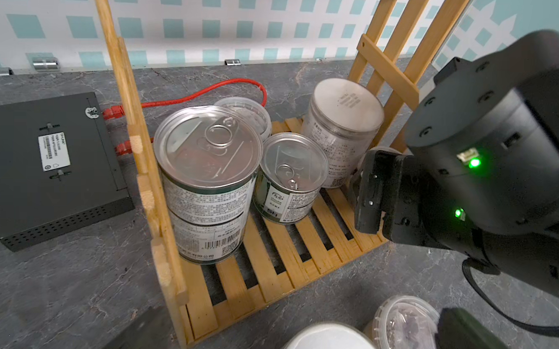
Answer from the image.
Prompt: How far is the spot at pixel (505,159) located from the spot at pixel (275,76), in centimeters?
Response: 45.0

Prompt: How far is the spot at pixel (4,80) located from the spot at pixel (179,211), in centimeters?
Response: 34.6

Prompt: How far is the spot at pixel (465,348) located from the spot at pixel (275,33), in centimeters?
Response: 56.1

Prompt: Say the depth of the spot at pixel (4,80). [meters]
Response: 0.373

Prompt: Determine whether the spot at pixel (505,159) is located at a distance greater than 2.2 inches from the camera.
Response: yes

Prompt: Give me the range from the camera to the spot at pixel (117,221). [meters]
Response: 0.303

